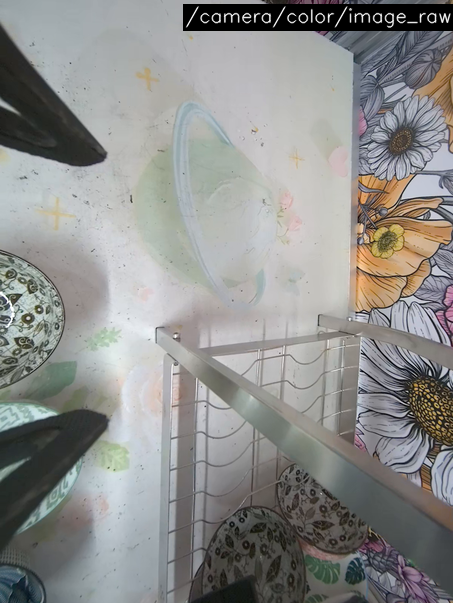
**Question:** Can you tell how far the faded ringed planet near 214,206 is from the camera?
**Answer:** 338 millimeters

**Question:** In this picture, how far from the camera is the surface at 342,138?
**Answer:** 429 millimeters

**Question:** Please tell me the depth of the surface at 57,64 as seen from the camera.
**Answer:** 248 millimeters

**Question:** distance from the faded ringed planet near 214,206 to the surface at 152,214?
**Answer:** 78 millimeters

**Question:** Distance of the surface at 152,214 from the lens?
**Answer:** 305 millimeters

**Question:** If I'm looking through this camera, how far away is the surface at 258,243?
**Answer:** 375 millimeters

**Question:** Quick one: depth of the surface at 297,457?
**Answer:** 123 millimeters

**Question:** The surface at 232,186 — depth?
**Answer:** 346 millimeters

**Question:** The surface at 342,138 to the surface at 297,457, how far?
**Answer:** 499 millimeters

